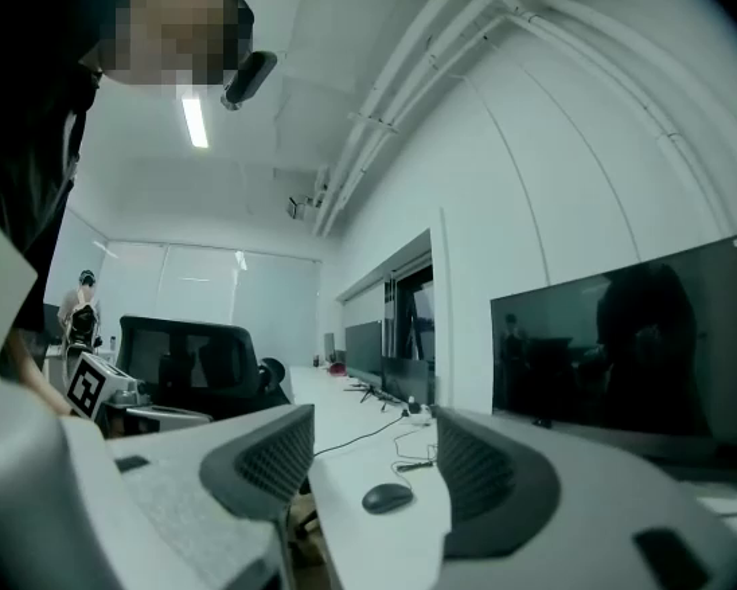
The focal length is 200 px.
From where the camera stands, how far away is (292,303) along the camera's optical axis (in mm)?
2766

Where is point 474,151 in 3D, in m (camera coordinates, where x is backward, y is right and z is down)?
(-0.892, 0.549, -0.779)

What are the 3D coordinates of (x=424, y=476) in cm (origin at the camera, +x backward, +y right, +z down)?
(-39.0, 13.8, 45.9)

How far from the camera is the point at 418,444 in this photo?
0.567 meters

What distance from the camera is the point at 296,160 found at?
2631 mm

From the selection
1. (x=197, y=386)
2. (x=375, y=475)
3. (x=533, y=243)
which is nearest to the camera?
(x=197, y=386)

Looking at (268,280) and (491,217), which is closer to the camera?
(491,217)

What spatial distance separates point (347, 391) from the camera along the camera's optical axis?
129.8 centimetres

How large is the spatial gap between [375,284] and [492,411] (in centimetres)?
177.3

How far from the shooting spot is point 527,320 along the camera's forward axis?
16.57 inches

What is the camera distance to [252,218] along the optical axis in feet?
9.035

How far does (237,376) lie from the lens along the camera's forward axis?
1.306 feet

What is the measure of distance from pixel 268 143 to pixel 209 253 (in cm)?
171.1

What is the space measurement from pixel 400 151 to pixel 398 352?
184.4cm

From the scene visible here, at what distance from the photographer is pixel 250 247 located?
2676 mm

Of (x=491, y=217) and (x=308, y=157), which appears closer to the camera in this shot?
(x=491, y=217)

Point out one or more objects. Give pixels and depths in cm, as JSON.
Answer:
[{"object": "mouse", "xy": [388, 499], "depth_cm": 28.8}]

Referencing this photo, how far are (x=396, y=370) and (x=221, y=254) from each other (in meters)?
2.809
